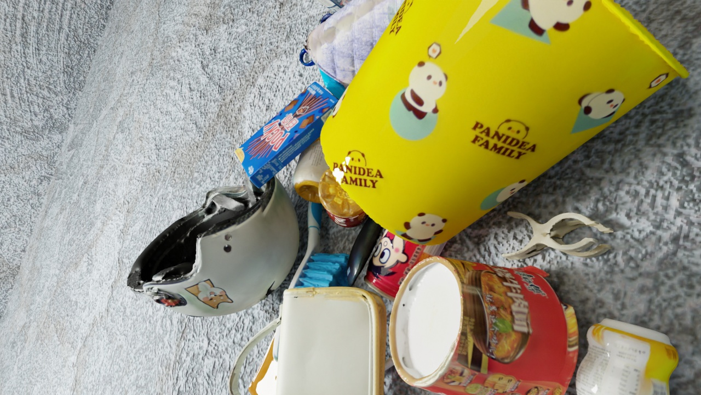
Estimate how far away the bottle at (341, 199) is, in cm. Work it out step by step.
Opposite edges: (321, 175), (360, 224)
Actual span across the line of sight: about 7.4 cm
Span in the image = sqrt((360 - 321)^2 + (224 - 175)^2) = 63 px
Focal length: about 500 px
Distance = focal length * actual span / span in the image = 500 * 7.4 / 63 = 58.7 cm
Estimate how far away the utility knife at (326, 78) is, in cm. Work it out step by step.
Opposite edges: (303, 48), (342, 94)
Actual span across the line of sight: about 9.4 cm
Span in the image = sqrt((342 - 303)^2 + (94 - 48)^2) = 60 px
Distance = focal length * actual span / span in the image = 500 * 9.4 / 60 = 78.3 cm
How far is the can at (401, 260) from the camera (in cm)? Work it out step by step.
Opposite edges: (364, 280), (445, 243)
Actual span across the line of sight: about 10.1 cm
Span in the image = sqrt((445 - 364)^2 + (280 - 243)^2) = 89 px
Distance = focal length * actual span / span in the image = 500 * 10.1 / 89 = 56.7 cm
